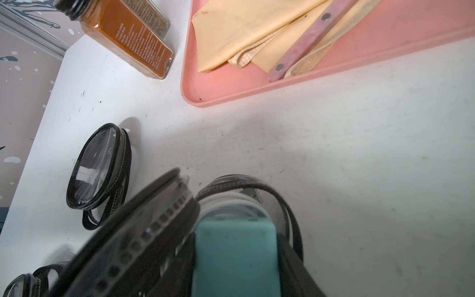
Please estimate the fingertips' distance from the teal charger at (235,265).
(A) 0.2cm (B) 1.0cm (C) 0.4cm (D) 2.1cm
D
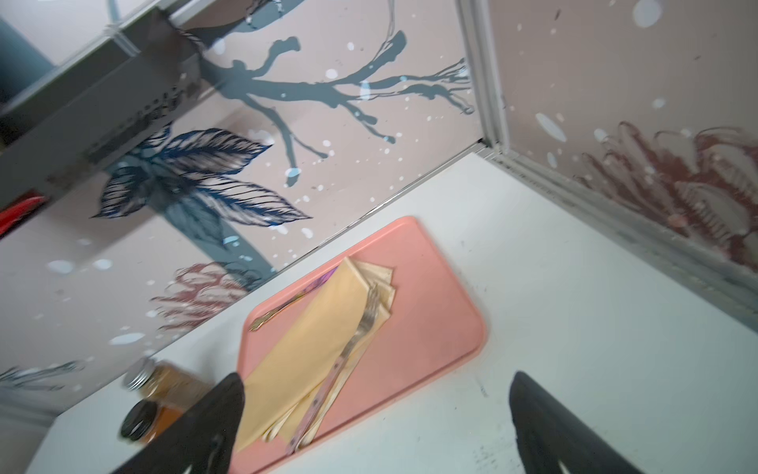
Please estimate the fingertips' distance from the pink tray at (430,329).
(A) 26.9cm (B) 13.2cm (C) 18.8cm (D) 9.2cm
A
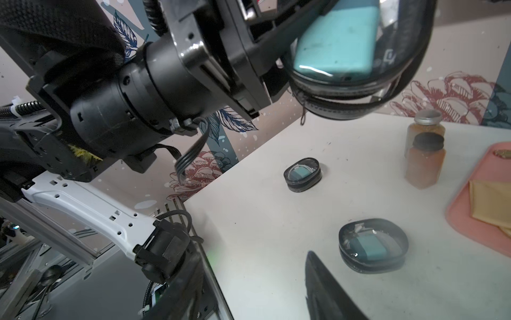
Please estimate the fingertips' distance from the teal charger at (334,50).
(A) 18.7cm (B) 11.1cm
B
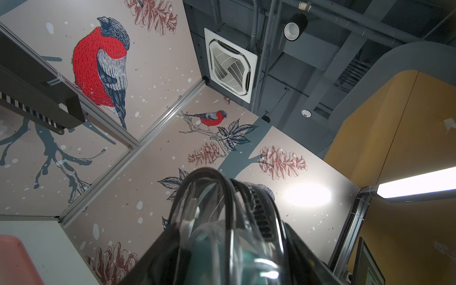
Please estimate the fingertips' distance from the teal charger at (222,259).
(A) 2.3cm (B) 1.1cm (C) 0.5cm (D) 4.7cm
A
